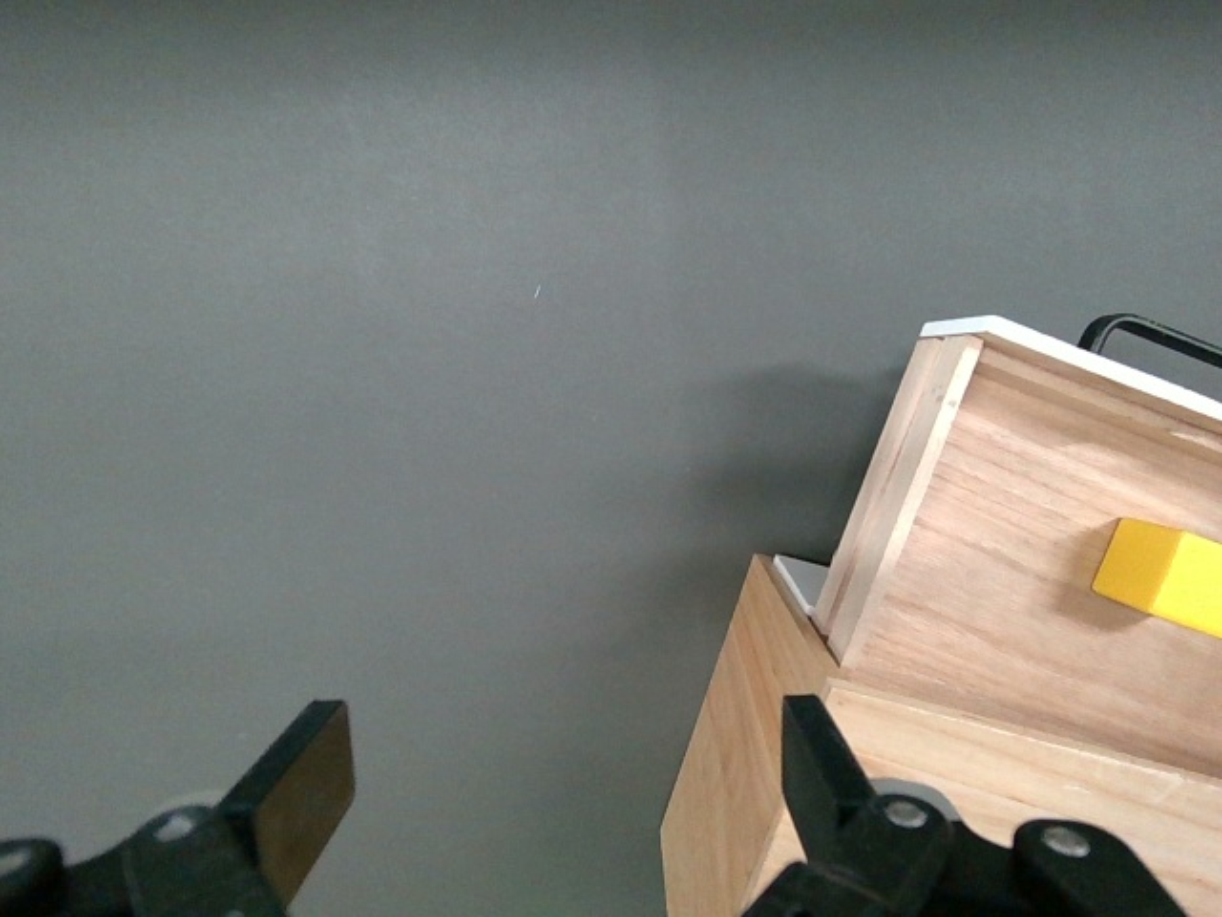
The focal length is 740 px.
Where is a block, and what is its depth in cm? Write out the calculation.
Pixel: (1161, 574)
Opposite edges: (1154, 616), (1184, 531)
Span in the image = √((1184 - 1154)² + (616 - 531)²) = 90 px
Physical span ≈ 4.9 cm
Distance = focal length · physical span / span in the image = 740 · 4.9 / 90 = 40.3 cm
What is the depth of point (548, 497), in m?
0.56
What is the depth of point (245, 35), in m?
0.50
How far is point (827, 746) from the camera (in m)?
0.13
